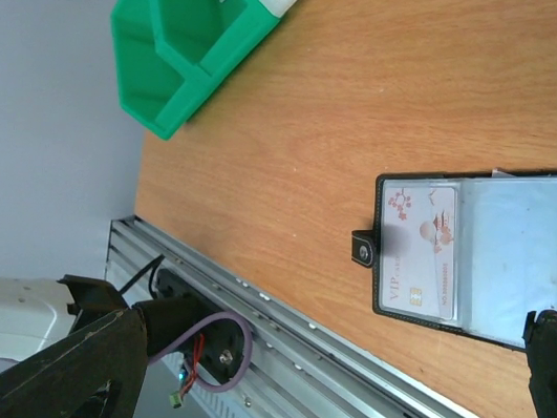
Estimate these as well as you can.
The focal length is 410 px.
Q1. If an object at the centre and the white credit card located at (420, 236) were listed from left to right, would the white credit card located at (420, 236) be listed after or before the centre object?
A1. After

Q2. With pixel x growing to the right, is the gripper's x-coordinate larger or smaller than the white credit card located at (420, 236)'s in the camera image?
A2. Smaller

